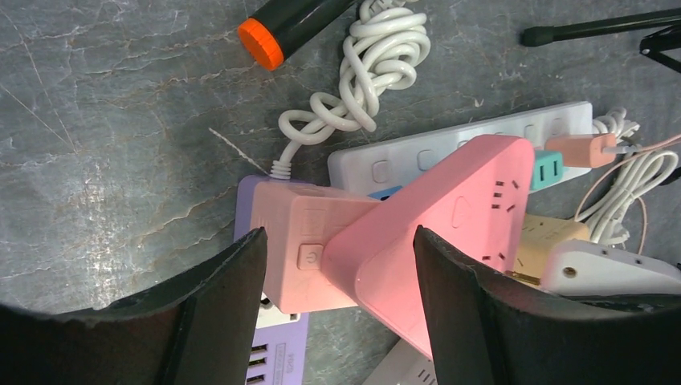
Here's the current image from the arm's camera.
Switching sharp focus from the pink power strip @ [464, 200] to the plug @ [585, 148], should the focus distance move farther or nearer?
farther
From the wrist camera's view, which side of the plug faces away from the gripper: left or right?
right
Is a small leftward camera yaw a good way to centre the plug?
no
Which way, left or right, should you tell someone standing in front of the camera and facing it to turn so the pink power strip is straight ahead?
left
If a lamp at the camera lit two equally pale objects, which would get more light, the plug or the pink power strip?
the pink power strip
Would the pink power strip appear on the right or left if this photo were shown mirrored?
left
